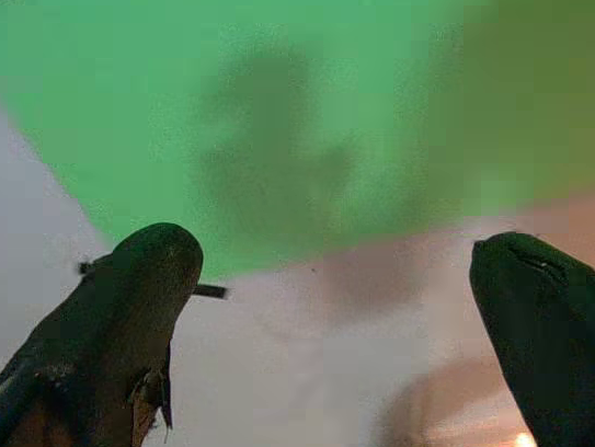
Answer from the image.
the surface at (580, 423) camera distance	6.5 cm
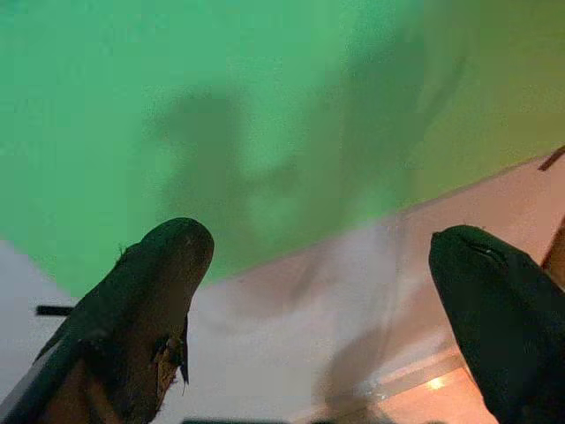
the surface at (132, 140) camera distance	25.0 cm
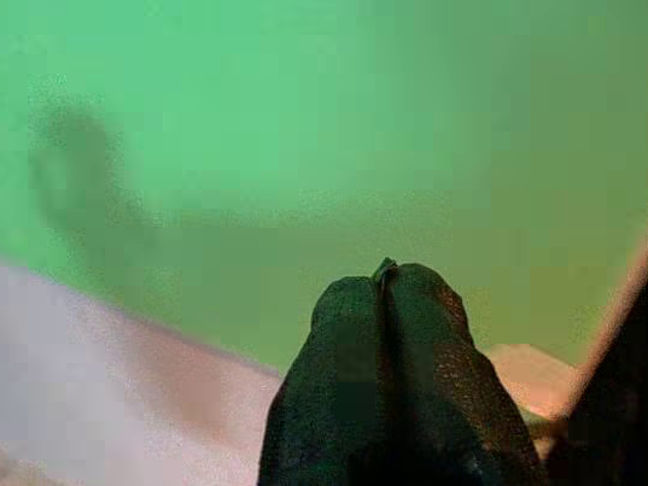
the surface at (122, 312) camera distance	41.5 cm
